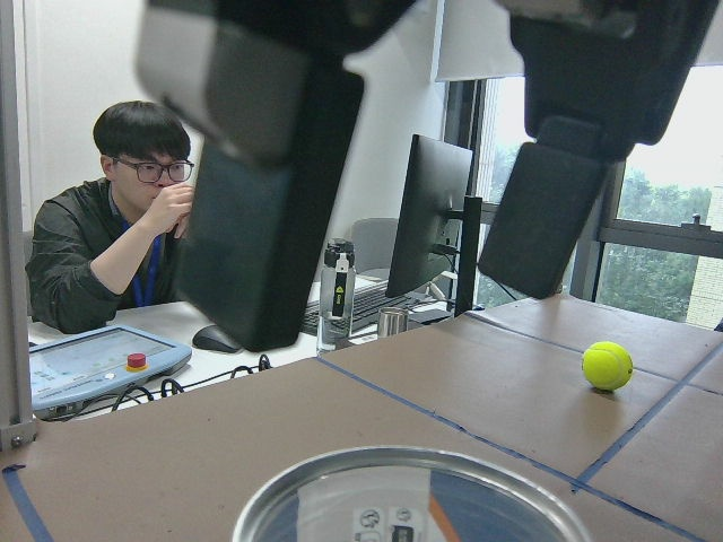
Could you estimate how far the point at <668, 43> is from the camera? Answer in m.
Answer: 0.110 metres
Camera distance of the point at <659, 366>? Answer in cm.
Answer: 86.2 centimetres
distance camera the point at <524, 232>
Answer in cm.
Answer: 13.2 centimetres
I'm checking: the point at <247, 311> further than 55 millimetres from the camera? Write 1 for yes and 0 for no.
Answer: 1
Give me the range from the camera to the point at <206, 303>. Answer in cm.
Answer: 12.7 centimetres
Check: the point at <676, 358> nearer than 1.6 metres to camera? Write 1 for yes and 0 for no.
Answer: 1
